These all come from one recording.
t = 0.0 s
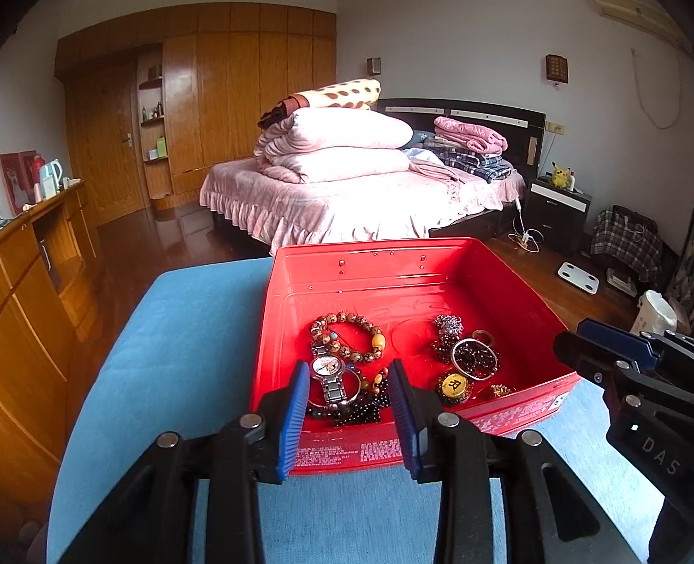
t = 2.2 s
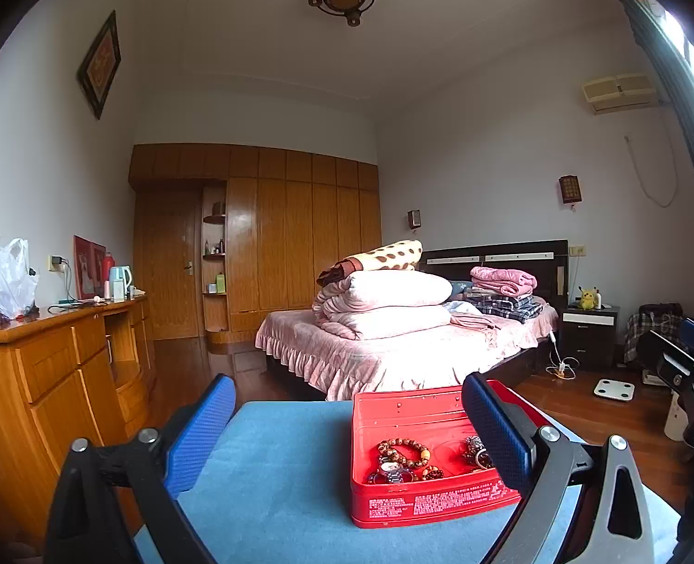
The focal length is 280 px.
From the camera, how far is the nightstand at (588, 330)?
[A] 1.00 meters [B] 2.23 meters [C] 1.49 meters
[C]
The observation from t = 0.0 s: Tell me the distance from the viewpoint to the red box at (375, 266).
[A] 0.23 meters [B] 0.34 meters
[B]
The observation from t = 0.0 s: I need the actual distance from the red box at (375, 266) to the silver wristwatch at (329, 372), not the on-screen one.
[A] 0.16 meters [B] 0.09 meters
[A]
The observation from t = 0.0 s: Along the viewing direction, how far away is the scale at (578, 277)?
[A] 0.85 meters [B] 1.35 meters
[B]
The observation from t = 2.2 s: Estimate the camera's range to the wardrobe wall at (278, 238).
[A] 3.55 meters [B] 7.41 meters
[A]
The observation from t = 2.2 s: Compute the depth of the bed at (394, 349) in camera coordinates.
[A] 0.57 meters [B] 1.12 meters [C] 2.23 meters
[B]
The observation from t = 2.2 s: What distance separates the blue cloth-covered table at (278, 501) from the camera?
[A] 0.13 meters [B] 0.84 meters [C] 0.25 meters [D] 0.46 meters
[C]
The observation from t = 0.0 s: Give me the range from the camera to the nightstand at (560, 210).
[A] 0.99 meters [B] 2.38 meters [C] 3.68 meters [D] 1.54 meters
[D]
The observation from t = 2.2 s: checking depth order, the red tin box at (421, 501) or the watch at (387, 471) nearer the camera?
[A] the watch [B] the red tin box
[B]
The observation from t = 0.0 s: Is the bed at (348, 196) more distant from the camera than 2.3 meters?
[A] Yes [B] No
[B]
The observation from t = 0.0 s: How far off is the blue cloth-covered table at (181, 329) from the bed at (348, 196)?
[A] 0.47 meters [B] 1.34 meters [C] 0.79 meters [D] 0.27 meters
[C]
